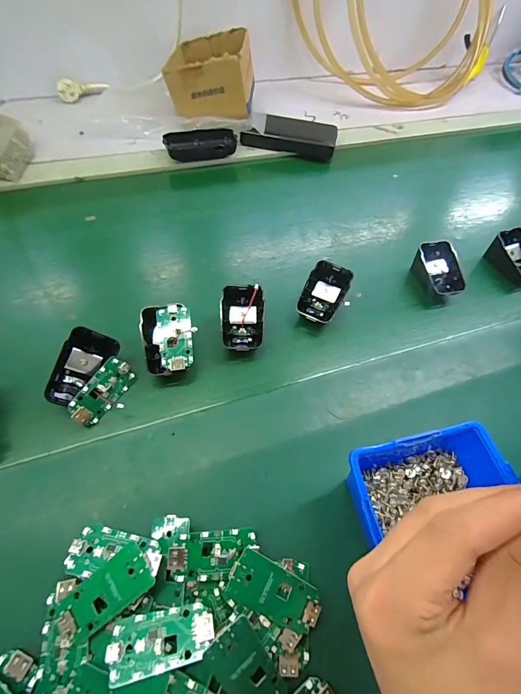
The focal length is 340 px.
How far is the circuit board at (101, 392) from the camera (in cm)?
30.9
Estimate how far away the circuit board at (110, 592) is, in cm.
22.6
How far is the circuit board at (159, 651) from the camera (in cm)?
21.3
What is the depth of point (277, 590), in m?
0.229
